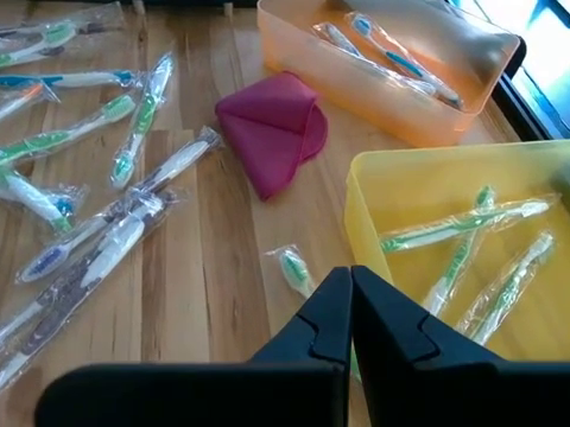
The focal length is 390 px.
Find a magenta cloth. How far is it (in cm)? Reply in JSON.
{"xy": [272, 120], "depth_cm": 37.3}
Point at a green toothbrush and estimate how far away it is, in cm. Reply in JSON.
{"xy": [438, 295], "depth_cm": 30.4}
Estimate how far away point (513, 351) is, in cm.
29.5
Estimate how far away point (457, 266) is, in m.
0.32
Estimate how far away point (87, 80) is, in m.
0.38
